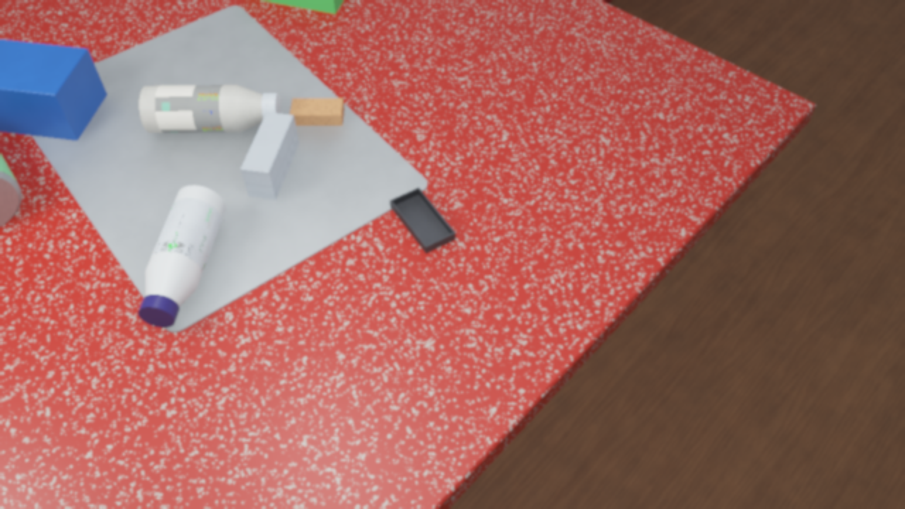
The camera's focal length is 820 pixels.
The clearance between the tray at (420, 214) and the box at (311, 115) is 12.2 cm.
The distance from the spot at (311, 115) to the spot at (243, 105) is 6.7 cm.
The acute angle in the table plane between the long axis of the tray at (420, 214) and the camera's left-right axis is 58°.
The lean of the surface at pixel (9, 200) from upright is 0°.
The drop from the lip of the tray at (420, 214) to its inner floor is 0.8 cm.
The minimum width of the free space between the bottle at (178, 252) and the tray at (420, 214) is 14.9 cm.
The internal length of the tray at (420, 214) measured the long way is 6.3 cm.
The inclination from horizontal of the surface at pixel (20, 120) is 90°.
